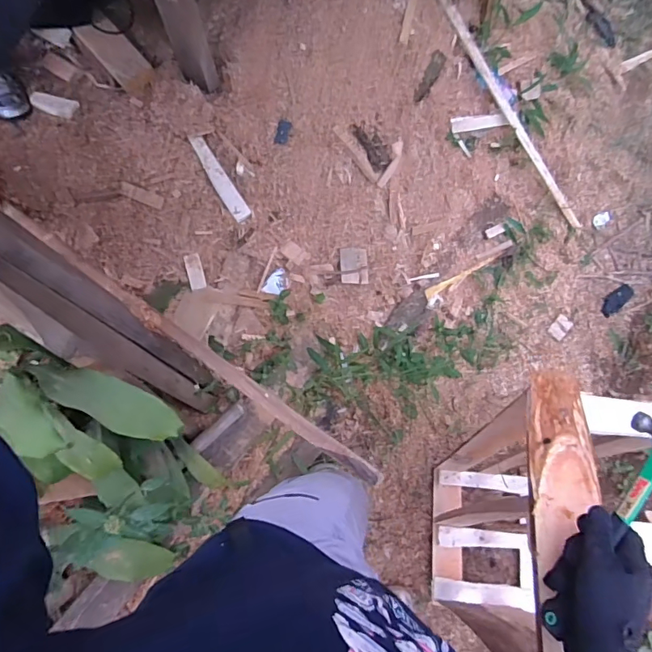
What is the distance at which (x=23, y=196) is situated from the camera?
116.0 centimetres

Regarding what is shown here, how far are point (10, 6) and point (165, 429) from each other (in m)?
0.59

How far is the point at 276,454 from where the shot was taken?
1255 mm

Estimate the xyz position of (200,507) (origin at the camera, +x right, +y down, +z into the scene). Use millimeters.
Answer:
(-303, 448, 1171)

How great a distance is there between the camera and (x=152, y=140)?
4.164 ft

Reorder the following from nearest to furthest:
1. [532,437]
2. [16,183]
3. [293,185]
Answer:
[532,437] → [16,183] → [293,185]

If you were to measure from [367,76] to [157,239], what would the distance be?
2.563 feet

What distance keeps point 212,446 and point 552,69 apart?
1.75m

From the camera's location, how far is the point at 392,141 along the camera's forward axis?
1.43m

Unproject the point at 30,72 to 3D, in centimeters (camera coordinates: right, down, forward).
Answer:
(-75.4, -65.2, 128.7)

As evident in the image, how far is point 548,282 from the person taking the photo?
5.246ft

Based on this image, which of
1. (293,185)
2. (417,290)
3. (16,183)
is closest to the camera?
(16,183)

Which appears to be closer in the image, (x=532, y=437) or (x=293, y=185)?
(x=532, y=437)

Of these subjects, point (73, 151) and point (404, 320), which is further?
point (404, 320)

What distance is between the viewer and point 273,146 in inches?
51.82

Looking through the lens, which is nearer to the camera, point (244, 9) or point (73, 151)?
point (73, 151)

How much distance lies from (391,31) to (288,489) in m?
1.32

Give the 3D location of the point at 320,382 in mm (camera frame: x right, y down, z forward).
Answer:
(-10, 169, 1383)

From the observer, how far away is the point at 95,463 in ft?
2.72

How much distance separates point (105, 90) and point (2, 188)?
1.250ft

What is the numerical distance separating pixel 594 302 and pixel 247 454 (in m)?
1.27

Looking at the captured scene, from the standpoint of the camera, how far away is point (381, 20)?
1.36m

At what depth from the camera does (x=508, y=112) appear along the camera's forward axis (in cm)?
156.7
